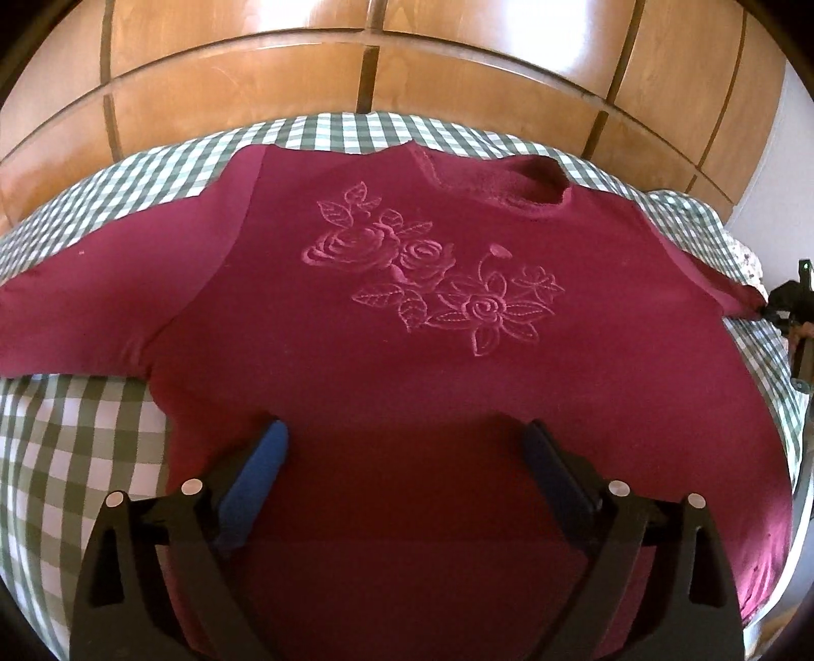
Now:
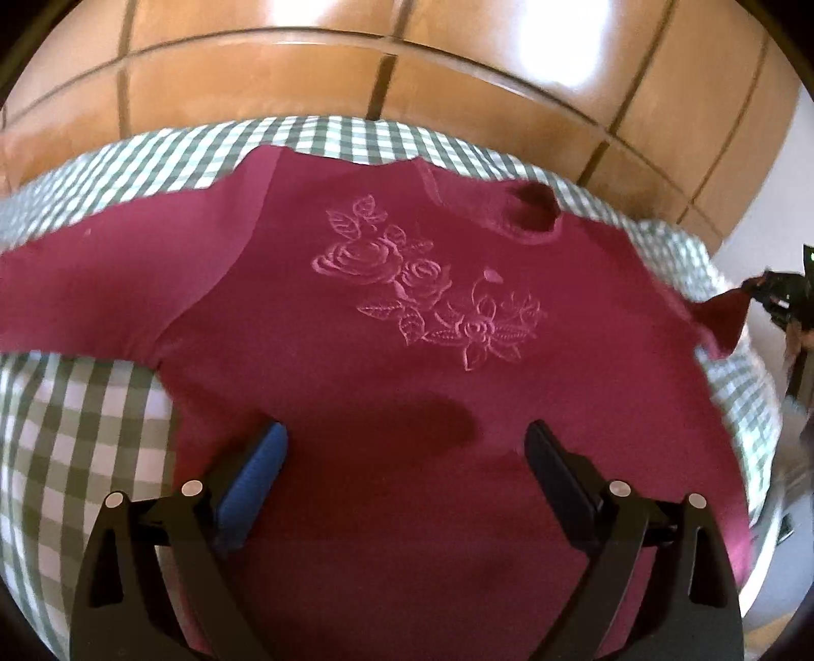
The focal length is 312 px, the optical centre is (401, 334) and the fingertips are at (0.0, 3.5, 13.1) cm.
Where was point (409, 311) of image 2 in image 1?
[409, 296]
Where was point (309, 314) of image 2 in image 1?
[298, 306]
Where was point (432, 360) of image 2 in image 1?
[438, 346]
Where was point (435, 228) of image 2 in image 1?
[434, 209]
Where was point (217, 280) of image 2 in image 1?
[206, 282]
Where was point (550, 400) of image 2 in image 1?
[573, 381]
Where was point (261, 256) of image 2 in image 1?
[250, 253]
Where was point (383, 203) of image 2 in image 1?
[377, 189]
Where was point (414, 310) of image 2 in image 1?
[415, 294]
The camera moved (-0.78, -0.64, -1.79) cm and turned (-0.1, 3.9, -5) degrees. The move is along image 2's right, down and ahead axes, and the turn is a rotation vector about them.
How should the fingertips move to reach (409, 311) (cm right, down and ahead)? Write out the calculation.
Same point in image 1: (409, 296)
Lens distortion: small
With the camera's turn undone = (409, 296) rotated by (0.1, -3.9, 5) degrees = (391, 295)
Parallax in x = 391 − 409 = -18 px
Pixels from centre = 391 − 401 = -10 px
Depth = (focal length × move right − pixels from centre × move ahead) ÷ parallax = (312 × (-0.78) − (-10) × (-1.79)) ÷ (-18) = (-243.36 − 17.9) ÷ (-18) = -261.26 ÷ (-18) = 14.5 cm
Right of the camera = (x − centre x) × depth ÷ focal length = (409 − 401) × 14.5 ÷ 312 = 0.4 cm
Down from the camera = (y − centre y) × depth ÷ focal length = (311 − 334) × 14.5 ÷ 312 = -1.1 cm
Offset = (right, down, depth) − fingertips = (0.4, -1.1, 14.5) − (0.0, 3.5, 13.1) = (0.4, -4.6, 1.4) cm
Between the fingers? no
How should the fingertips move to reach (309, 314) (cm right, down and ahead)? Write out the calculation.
Same point in image 1: (298, 306)
Lens distortion: small
With the camera's turn undone = (298, 306) rotated by (0.1, -3.9, 5) degrees = (277, 295)
Parallax in x = 277 − 309 = -32 px
Pixels from centre = 277 − 401 = -124 px
Depth = (focal length × move right − pixels from centre × move ahead) ÷ parallax = (312 × (-0.78) − (-124) × (-1.79)) ÷ (-32) = (-243.36 − 221.96) ÷ (-32) = -465.32 ÷ (-32) = 14.5 cm
Right of the camera = (x − centre x) × depth ÷ focal length = (309 − 401) × 14.5 ÷ 312 = -4.3 cm
Down from the camera = (y − centre y) × depth ÷ focal length = (314 − 334) × 14.5 ÷ 312 = -0.9 cm
Offset = (right, down, depth) − fingertips = (-4.3, -0.9, 14.5) − (0.0, 3.5, 13.1) = (-4.3, -4.4, 1.4) cm
Between the fingers? no
